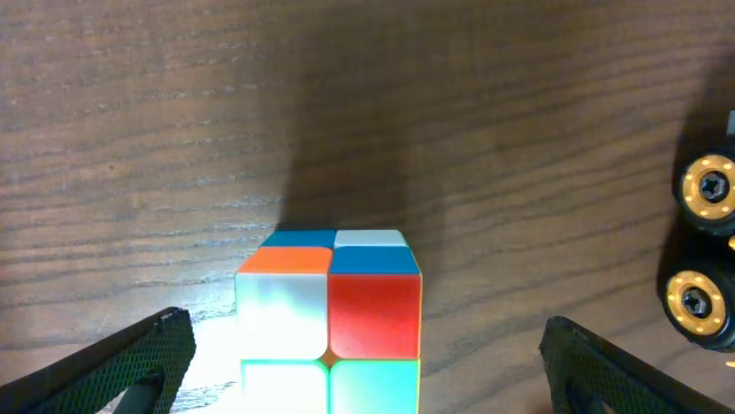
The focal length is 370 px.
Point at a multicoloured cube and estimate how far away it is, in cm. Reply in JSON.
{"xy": [327, 282], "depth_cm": 9.9}
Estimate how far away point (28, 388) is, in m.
0.061
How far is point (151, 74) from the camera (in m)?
0.137
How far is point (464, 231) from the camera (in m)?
0.147
